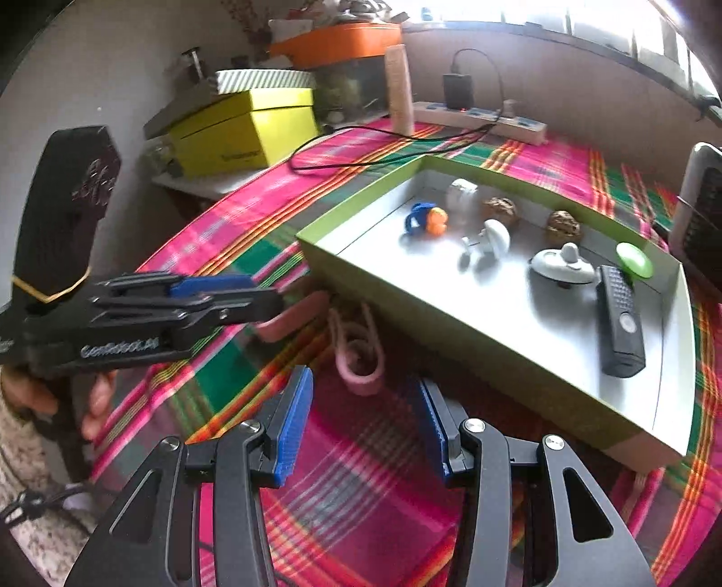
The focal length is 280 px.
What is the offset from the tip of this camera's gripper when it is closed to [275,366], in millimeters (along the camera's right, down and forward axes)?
(-48, -1, 21)

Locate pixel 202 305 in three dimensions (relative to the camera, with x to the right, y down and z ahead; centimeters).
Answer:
(-7.2, 0.1, 11.4)

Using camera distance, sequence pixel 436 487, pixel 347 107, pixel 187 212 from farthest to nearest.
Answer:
pixel 187 212
pixel 347 107
pixel 436 487

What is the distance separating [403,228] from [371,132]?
0.945ft

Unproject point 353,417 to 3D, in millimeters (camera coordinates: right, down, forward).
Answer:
(-3, 54, 124)

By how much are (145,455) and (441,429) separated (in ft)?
0.585

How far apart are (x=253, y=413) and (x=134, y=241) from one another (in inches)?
38.10

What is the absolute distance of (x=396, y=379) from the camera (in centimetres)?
13.3

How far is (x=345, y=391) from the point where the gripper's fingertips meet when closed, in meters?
0.011

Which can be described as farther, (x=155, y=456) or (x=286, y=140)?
(x=286, y=140)

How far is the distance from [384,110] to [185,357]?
0.604 metres

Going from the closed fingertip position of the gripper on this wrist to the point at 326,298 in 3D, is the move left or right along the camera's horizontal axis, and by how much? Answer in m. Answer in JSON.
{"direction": "left", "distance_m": 0.020}

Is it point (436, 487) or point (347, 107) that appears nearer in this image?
point (436, 487)

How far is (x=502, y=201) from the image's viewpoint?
6.66 inches

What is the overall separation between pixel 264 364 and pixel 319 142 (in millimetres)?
380

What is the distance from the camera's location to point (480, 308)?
14.7 centimetres

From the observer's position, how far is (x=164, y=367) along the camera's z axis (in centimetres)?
16.2

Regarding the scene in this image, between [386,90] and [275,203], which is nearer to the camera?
[275,203]

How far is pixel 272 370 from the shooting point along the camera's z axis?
0.149 meters

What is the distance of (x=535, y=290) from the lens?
0.479ft

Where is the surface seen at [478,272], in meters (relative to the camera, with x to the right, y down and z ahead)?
(0.075, -0.019, 0.163)

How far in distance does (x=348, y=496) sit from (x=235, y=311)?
10.4cm

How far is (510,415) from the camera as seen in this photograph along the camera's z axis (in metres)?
0.106

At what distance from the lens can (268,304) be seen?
14.8 cm

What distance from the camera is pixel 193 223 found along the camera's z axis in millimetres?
300

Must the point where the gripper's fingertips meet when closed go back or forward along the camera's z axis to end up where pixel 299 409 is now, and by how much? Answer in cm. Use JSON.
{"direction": "back", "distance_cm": 3.5}

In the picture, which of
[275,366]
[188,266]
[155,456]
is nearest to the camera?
[155,456]
